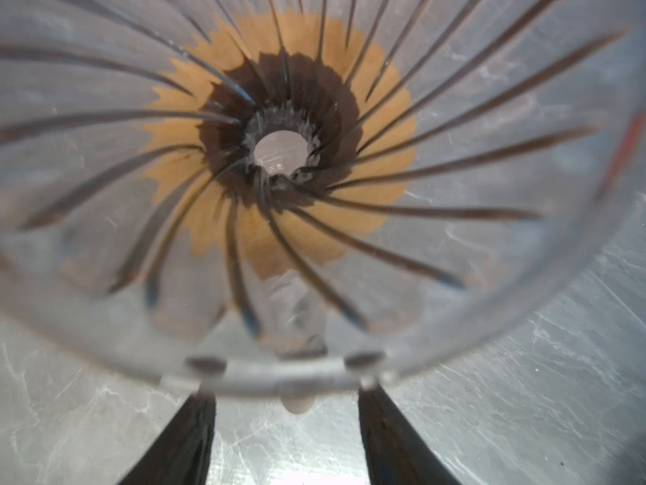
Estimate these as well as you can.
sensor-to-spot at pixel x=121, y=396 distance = 187 mm
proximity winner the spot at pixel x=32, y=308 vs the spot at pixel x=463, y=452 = the spot at pixel x=32, y=308
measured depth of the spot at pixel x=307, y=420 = 196 mm
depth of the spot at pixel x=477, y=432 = 205 mm
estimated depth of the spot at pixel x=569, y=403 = 213 mm
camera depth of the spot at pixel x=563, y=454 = 208 mm
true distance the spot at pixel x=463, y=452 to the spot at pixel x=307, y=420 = 107 mm
